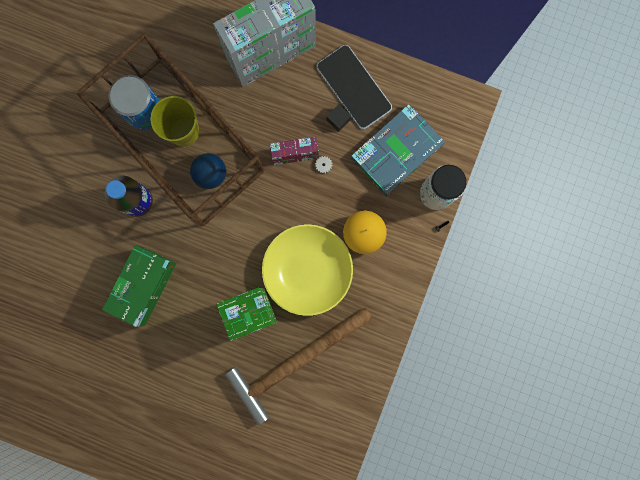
depth to the ball at (208, 171):
1.35 m.
camera proximity the hammer at (290, 366) vs the spot at (412, 351):
The hammer at (290, 366).
the can at (133, 100) distance from viewpoint:
1.31 m.
the spot at (279, 156) depth:
1.34 m.
spatial distance the bottle at (128, 196) to the spot at (279, 156):
0.27 m.
depth of the spot at (360, 338):
1.39 m.
measured distance the ball at (208, 171) to the hammer at (290, 366):
0.38 m.
sensor-to-bottle at (128, 196) distance:
1.29 m.
